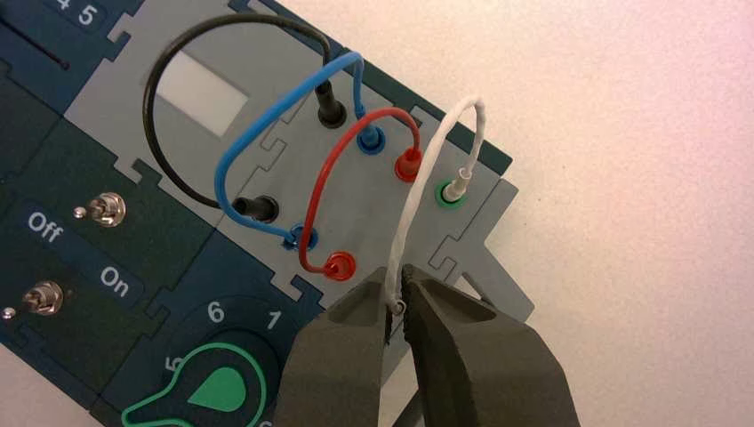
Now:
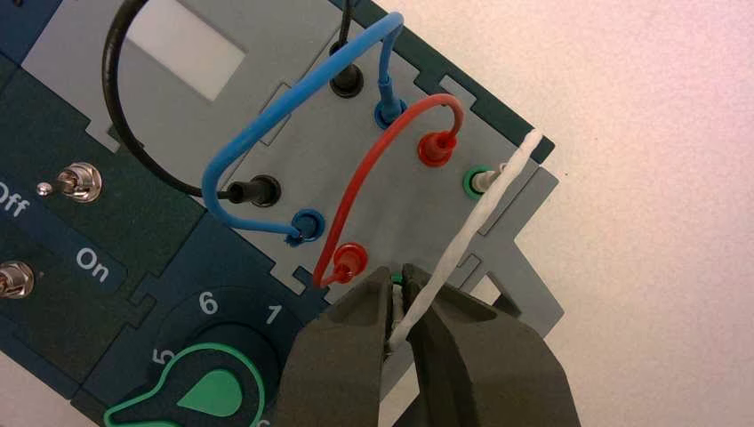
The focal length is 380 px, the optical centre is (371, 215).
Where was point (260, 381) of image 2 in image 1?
[263, 378]
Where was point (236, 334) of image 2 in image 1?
[239, 338]
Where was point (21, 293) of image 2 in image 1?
[51, 309]
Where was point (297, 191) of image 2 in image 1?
[293, 209]
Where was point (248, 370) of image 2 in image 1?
[251, 366]
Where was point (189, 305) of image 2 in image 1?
[199, 315]
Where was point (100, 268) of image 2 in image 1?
[122, 284]
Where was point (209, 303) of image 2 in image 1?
[216, 312]
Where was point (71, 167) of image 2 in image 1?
[101, 196]
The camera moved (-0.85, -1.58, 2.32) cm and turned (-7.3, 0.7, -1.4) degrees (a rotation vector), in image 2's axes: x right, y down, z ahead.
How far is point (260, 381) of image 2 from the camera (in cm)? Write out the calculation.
In image 1: (263, 378)
Lens distortion: small
With the camera's turn undone = (263, 378) rotated by (7.3, -0.7, 1.4) degrees = (260, 321)
Shift in y = 321 - 381 = -60 px
Pixels from centre = 321 - 215 = 106 px
Depth = (focal length × move down - pixels from centre × move ahead) / shift = (380 × (-1.58) - 106 × 2.32) / (-60) = (-600.4 - 245.92) / (-60) = -846.32 / (-60) = 14.1 cm
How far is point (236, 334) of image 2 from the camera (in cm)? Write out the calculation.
In image 1: (239, 338)
Lens distortion: small
With the camera's turn undone = (239, 338) rotated by (7.3, -0.7, 1.4) degrees = (236, 284)
Shift in y = 284 - 334 = -50 px
Pixels from centre = 284 - 215 = 69 px
Depth = (focal length × move down - pixels from centre × move ahead) / shift = (380 × (-1.58) - 69 × 2.32) / (-50) = (-600.4 - 160.08) / (-50) = -760.48 / (-50) = 15.2 cm
